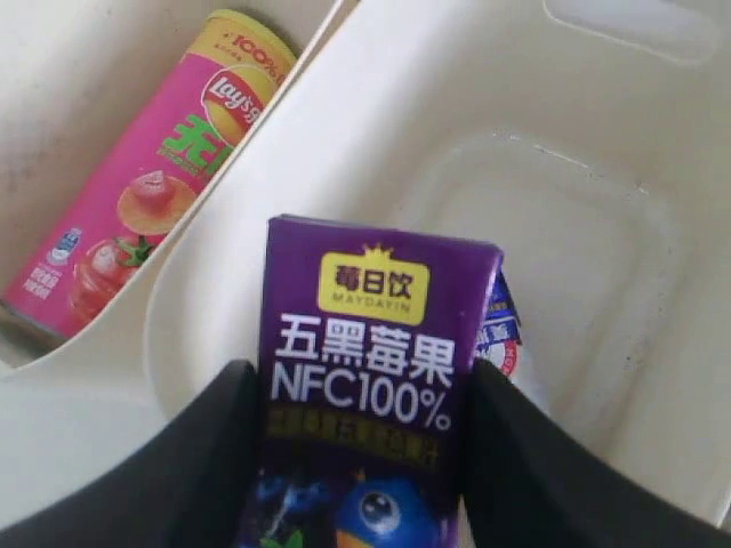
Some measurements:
Q: Give an estimate of the distance between the spot at x=345, y=347 and the spot at x=523, y=47. I need it in cm.
A: 24.4 cm
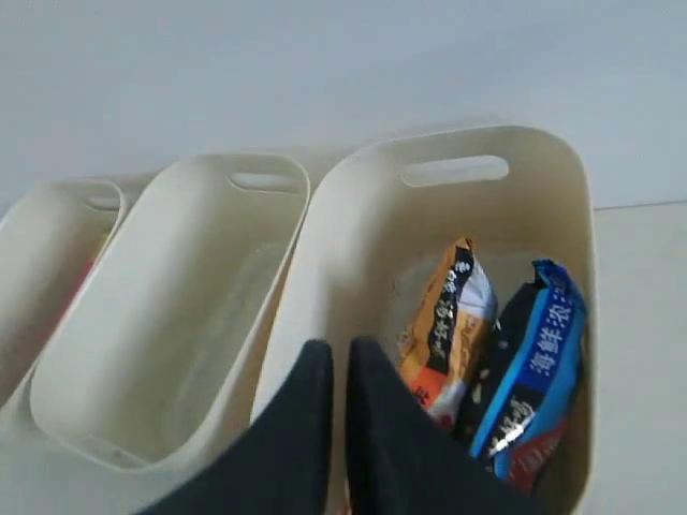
Q: Give an estimate of the distance between the spot at x=541, y=401 and the spot at x=516, y=187. I need it in cm.
A: 16.6 cm
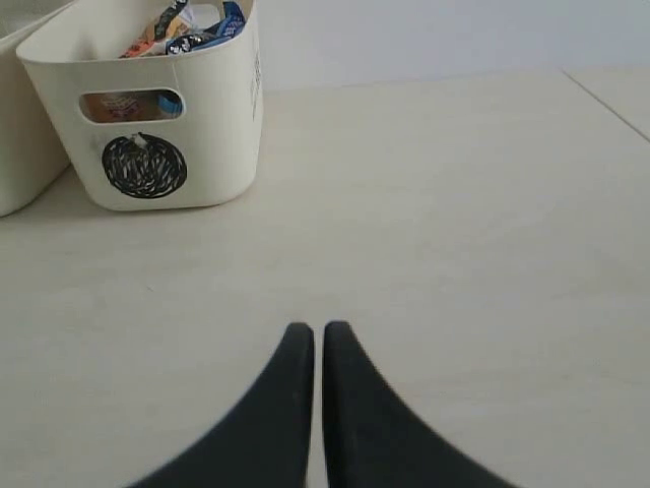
Q: Give an estimate of the distance between the spot at x=380, y=361 and the spot at x=463, y=113. I need it in cm.
A: 36.3 cm
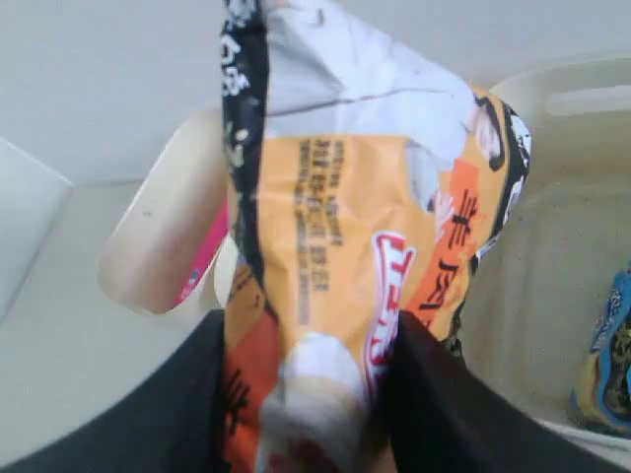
Q: Give an estimate of the distance between the spot at x=173, y=65 and the spot at x=399, y=446. I need it in cm.
A: 54.5 cm
